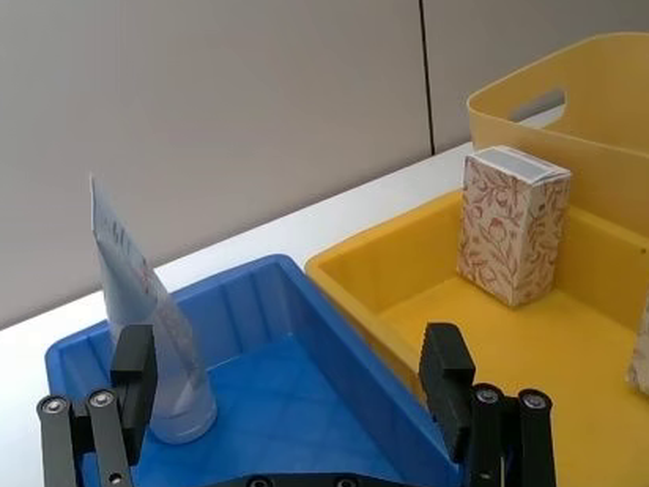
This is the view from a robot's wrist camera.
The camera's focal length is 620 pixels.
- How far away from the viewer does pixel (189, 145) sit, in cm? Roughly is fine.
- 54 centimeters
- Tell me how far into the scene pixel (342, 62) sits, measured from the camera. Measure in cm. Roughly is fine.
- 58 centimeters
- How far is pixel (526, 282) from where the picture was taken, in cm? Roughly is fine.
- 44 centimeters
- What's the depth to pixel (548, 180), in cm? Roughly is fine.
- 40 centimeters
- Which one is deeper in the image, pixel (564, 153) or pixel (393, 19)?
- pixel (393, 19)
